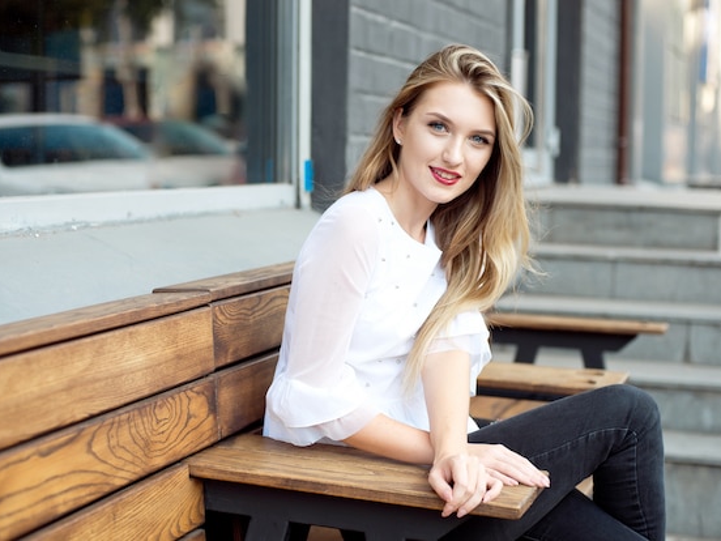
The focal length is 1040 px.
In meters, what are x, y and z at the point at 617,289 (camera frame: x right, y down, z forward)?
(1.17, 0.09, 4.76)

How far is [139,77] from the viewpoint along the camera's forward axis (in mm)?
5760

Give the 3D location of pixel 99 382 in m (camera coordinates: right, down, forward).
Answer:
(-0.44, 0.19, 1.75)

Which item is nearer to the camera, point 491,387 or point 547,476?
point 547,476

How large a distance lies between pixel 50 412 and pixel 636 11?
838 centimetres

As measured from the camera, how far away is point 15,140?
3.41m

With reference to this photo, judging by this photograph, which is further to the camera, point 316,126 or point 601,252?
point 601,252

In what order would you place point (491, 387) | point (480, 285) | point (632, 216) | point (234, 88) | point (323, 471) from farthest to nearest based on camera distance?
point (632, 216) → point (234, 88) → point (491, 387) → point (480, 285) → point (323, 471)

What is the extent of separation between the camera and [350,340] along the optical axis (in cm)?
212

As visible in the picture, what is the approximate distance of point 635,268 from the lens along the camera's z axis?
15.5ft

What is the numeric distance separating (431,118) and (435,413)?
63cm

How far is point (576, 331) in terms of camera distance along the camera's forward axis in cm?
351

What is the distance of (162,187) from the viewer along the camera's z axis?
310cm

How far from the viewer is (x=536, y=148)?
23.2ft

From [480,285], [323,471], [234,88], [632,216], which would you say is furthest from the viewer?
[632,216]

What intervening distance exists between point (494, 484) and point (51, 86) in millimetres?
2596

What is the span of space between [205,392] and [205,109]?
9.70ft

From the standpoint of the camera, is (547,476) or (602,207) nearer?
(547,476)

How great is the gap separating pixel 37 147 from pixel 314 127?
37.7 inches

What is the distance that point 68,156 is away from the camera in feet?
12.6

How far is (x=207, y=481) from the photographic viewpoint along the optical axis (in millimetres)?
2063

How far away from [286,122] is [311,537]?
155 cm

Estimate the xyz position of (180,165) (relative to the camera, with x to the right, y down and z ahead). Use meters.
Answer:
(-0.74, -0.43, 4.27)
